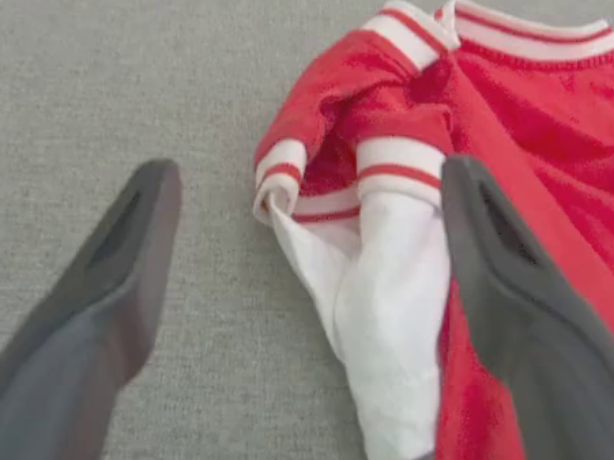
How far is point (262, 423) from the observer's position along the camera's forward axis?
0.634 feet

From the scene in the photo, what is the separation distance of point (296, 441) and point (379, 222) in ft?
0.21

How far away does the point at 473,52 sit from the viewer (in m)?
0.27

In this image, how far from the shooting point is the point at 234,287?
0.709 ft

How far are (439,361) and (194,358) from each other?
0.231 feet

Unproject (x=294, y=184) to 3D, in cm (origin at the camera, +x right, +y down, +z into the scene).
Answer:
(-0.4, -1.4, 19.2)

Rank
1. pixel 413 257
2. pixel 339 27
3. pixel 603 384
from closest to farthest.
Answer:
pixel 603 384 < pixel 413 257 < pixel 339 27

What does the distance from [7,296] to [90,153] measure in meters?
0.06

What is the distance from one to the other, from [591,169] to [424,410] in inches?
4.94

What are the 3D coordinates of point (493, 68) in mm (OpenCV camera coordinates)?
(76, -67, 269)

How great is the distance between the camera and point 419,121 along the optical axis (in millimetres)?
198

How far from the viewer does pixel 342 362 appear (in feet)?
0.68

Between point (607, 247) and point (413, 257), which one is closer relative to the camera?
point (413, 257)

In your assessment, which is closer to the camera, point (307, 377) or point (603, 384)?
point (603, 384)

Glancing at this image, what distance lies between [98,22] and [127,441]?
0.20 metres

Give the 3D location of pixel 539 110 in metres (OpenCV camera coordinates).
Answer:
(0.090, -0.047, 0.255)

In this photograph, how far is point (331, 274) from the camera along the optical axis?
0.20 meters

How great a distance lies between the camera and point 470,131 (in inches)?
8.32

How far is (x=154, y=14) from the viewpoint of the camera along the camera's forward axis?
0.31m

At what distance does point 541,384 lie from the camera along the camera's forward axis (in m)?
0.07

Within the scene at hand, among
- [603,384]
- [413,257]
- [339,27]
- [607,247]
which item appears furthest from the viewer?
[339,27]

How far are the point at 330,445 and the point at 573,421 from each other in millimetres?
132
